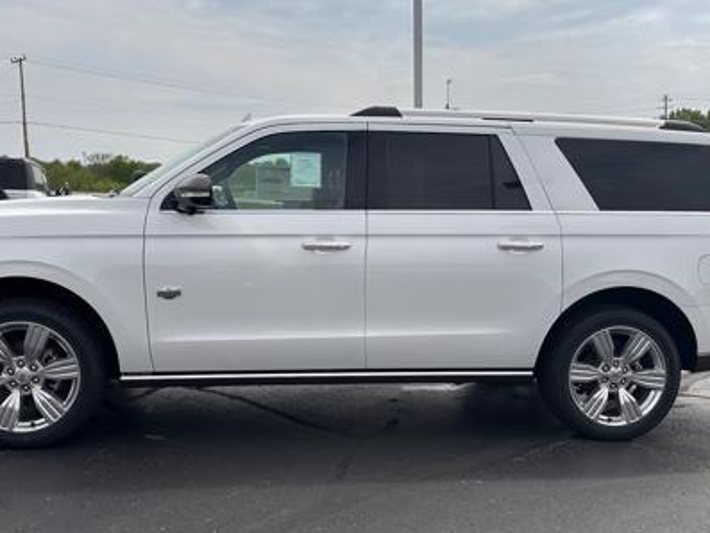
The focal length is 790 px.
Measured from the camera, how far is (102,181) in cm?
3958

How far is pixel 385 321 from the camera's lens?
15.4 ft

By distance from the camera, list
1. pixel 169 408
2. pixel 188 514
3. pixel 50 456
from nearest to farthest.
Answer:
pixel 188 514 < pixel 50 456 < pixel 169 408

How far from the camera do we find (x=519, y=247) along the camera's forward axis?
4.76 meters

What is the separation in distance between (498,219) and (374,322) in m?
0.99

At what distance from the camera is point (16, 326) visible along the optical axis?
454 centimetres

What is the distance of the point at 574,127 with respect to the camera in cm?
508

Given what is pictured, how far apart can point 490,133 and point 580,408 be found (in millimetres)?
1816

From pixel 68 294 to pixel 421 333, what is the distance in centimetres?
210

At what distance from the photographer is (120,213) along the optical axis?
4575mm

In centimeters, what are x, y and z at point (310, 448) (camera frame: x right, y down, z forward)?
(-27, 109, 471)

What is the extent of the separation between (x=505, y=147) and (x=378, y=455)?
2.06 m

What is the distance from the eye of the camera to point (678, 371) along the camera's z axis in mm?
4958

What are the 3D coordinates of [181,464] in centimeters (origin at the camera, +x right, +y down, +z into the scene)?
(-98, 112, 443)

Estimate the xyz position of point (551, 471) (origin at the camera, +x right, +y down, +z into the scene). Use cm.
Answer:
(110, 115, 439)

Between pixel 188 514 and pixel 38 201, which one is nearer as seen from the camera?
pixel 188 514

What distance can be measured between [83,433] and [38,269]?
114 centimetres

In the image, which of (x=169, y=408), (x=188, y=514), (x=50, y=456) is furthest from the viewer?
(x=169, y=408)

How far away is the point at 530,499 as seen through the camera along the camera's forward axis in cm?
396

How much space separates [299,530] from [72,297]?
2.04m

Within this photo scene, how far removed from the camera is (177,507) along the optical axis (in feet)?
12.6

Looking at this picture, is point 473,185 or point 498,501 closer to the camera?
point 498,501

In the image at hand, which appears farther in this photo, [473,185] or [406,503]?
[473,185]
